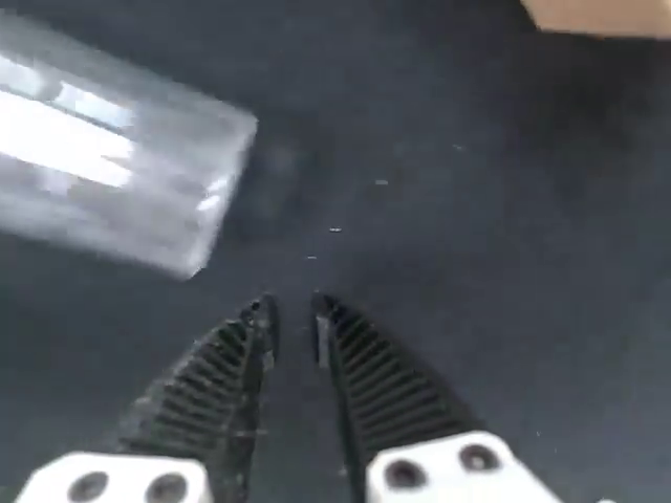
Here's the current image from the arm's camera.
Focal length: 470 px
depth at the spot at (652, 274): 0.189 metres
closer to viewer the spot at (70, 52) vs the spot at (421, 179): the spot at (70, 52)
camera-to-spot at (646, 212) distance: 0.176 metres
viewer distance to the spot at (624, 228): 0.178 metres
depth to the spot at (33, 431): 0.173 metres
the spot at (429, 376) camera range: 0.101 metres
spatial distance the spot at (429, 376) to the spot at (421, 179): 0.076 metres
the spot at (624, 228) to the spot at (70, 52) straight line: 0.190 metres
